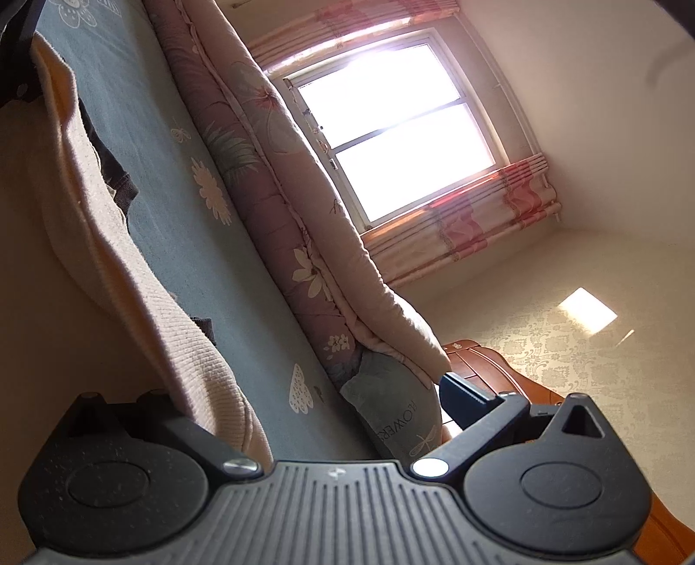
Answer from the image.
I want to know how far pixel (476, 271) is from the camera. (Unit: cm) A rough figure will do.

244

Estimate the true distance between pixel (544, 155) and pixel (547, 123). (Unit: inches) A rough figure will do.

13

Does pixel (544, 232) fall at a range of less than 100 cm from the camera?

No.

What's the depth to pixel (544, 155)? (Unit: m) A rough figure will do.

2.12

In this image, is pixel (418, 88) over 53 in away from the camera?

Yes.

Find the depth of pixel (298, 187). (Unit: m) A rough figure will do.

0.73

